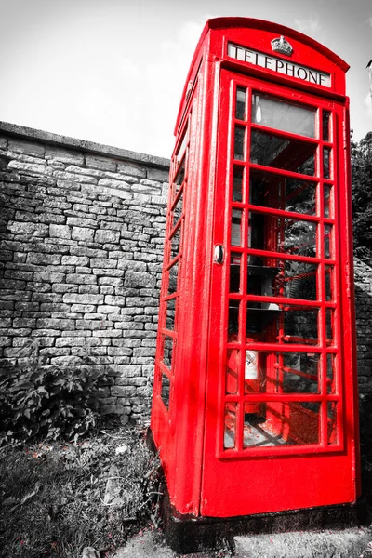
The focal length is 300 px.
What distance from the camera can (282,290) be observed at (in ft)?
8.70

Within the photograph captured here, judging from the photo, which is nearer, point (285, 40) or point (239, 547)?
point (239, 547)

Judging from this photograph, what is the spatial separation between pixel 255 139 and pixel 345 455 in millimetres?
2296

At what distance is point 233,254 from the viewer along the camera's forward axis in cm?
225

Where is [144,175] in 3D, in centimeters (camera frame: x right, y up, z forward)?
(-60, 150, 435)

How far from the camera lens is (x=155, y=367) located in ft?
10.3

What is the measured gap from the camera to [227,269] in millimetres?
1885

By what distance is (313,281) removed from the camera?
7.55 feet

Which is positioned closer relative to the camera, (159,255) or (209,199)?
(209,199)

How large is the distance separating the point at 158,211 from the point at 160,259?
0.69m

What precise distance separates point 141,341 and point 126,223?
1619 mm

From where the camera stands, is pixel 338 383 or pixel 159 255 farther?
pixel 159 255

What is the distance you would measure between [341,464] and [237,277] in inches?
54.8

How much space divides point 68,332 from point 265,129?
10.2ft

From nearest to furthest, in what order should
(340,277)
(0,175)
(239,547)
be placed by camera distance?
(239,547), (340,277), (0,175)

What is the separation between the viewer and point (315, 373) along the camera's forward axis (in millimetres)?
2168

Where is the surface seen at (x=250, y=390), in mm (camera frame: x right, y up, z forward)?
(596, -1024, 2770)

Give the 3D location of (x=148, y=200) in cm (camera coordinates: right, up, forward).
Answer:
(-54, 112, 428)

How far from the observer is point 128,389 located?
3.87 m

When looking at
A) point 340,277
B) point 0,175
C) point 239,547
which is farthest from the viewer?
point 0,175

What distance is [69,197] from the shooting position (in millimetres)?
3969

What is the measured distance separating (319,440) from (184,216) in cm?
178

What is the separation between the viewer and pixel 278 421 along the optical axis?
265 centimetres
